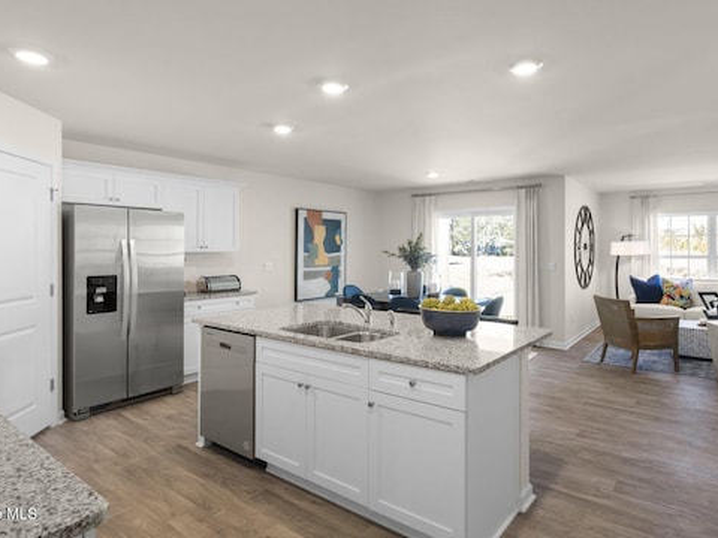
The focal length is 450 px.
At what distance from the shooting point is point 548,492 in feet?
8.27

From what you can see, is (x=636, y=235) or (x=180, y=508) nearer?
(x=180, y=508)

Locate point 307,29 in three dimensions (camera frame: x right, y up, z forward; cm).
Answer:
(-23, 113, 217)

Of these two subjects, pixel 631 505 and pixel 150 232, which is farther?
pixel 150 232

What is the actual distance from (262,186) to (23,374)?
134 inches

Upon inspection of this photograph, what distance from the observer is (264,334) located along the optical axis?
277cm

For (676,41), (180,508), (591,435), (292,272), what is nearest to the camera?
(676,41)

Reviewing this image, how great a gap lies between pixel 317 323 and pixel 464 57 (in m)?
1.84

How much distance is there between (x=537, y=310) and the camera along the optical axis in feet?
20.4

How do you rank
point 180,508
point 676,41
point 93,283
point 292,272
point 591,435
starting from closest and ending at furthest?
point 676,41 < point 180,508 < point 591,435 < point 93,283 < point 292,272

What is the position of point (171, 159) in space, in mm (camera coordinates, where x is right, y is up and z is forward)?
(-2034, 1207, 5190)

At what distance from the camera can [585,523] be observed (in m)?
2.22

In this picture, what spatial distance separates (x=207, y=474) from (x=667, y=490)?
9.00ft

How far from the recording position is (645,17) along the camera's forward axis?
190 centimetres

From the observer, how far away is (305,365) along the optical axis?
2555 mm

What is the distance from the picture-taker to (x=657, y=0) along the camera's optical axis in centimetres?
178

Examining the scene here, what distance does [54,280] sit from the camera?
3.76 m

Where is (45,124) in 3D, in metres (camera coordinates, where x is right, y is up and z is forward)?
(-2.33, 1.08, 3.64)

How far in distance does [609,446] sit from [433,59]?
9.32 ft

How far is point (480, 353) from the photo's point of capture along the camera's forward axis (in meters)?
2.11

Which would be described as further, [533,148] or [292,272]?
[292,272]

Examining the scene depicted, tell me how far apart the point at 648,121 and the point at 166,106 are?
365cm

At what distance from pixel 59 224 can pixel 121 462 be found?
1.93 m
